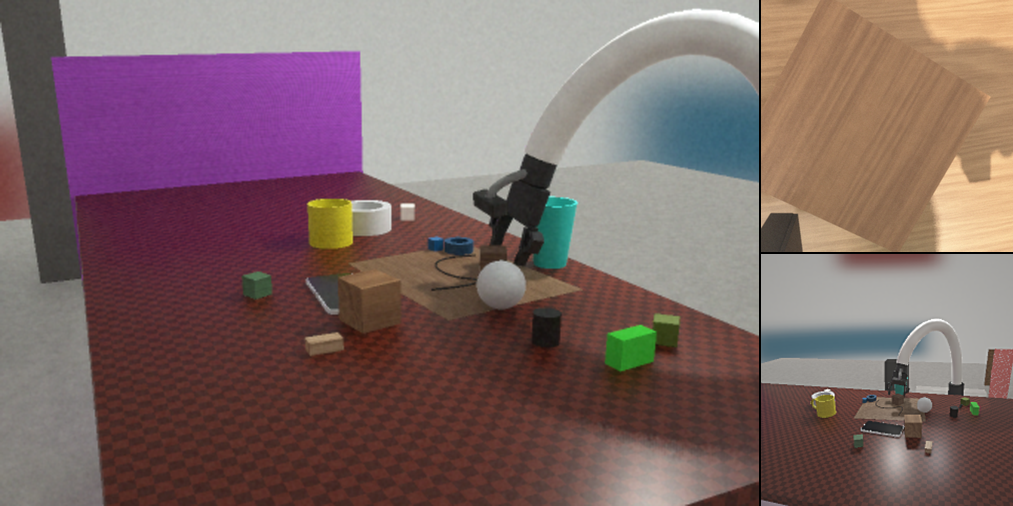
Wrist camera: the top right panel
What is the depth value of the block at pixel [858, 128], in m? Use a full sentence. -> From where the picture was taken, the block at pixel [858, 128] is about 0.064 m away.
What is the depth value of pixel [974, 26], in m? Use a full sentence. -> From where the picture was taken, pixel [974, 26] is about 0.108 m away.
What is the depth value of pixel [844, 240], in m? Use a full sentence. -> From where the picture was taken, pixel [844, 240] is about 0.111 m away.
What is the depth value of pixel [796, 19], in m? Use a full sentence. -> From where the picture was taken, pixel [796, 19] is about 0.096 m away.
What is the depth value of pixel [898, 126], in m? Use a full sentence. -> From where the picture was taken, pixel [898, 126] is about 0.065 m away.
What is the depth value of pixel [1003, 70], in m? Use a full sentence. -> From where the picture was taken, pixel [1003, 70] is about 0.113 m away.
